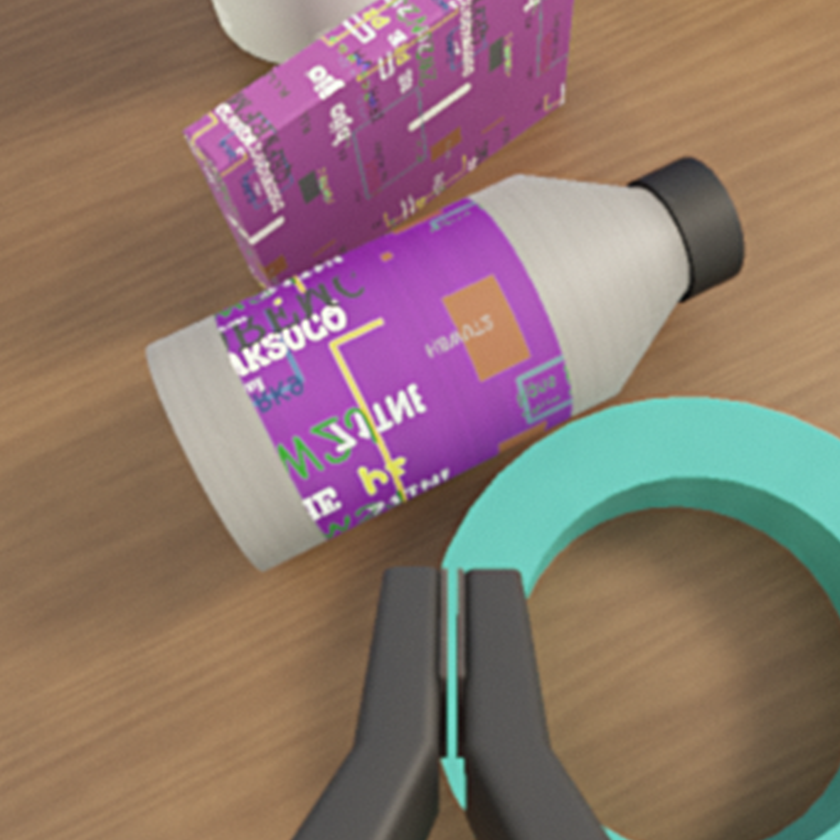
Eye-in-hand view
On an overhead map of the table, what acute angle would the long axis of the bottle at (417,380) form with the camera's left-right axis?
26 deg.
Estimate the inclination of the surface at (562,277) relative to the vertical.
70 deg.
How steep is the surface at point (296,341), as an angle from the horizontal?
5 deg.
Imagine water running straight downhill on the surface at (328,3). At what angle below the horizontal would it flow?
90 deg.
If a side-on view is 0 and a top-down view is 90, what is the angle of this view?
69 deg.
